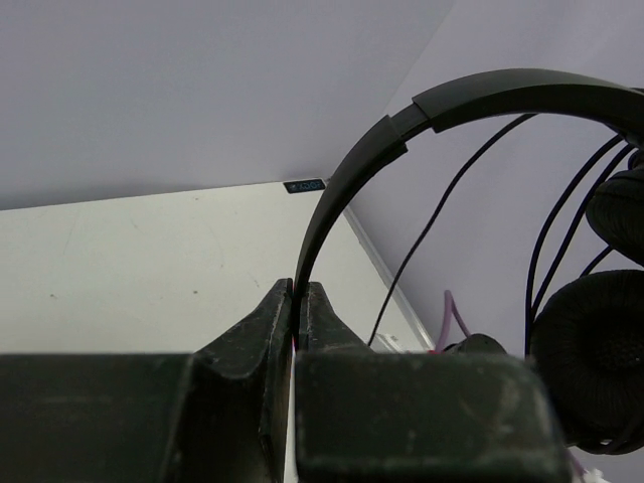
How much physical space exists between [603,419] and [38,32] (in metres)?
0.604

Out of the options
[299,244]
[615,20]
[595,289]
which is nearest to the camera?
[595,289]

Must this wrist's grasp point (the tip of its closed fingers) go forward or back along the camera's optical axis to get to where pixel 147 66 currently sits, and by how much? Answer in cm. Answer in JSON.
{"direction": "forward", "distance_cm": 38.9}

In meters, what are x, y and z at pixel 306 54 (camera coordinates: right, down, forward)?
(-0.013, -0.312, 0.645)

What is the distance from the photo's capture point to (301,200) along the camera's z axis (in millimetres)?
897

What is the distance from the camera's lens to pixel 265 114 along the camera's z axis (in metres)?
0.714

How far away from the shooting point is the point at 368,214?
95.8cm

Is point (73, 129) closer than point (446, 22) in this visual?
Yes

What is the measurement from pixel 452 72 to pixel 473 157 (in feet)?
0.529

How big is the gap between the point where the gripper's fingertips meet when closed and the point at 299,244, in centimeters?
67.6

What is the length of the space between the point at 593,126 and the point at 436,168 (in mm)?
274

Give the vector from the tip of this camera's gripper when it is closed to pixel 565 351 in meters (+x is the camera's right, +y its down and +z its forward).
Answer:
(0.111, 0.028, 0.015)

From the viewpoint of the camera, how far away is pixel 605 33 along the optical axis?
53.2cm

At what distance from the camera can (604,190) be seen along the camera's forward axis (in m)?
0.134

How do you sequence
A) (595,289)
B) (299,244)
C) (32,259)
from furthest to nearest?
(299,244) > (32,259) > (595,289)

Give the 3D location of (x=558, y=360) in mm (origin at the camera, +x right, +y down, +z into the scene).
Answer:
(104, 49, 166)

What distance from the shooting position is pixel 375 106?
837 mm

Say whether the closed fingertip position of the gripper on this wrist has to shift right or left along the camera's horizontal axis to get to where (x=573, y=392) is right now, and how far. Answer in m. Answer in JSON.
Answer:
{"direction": "right", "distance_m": 0.112}

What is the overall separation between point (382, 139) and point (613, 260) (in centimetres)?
62.4

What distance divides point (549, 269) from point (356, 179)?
0.641m

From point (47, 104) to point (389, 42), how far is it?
1.807 feet

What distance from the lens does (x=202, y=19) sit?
1.701 ft

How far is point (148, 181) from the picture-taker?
0.723 m

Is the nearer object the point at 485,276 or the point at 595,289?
the point at 595,289

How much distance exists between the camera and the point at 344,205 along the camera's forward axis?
112mm

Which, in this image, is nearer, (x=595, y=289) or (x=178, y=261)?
(x=595, y=289)

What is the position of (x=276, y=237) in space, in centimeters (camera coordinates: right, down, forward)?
(-7.8, -1.5, 80.9)
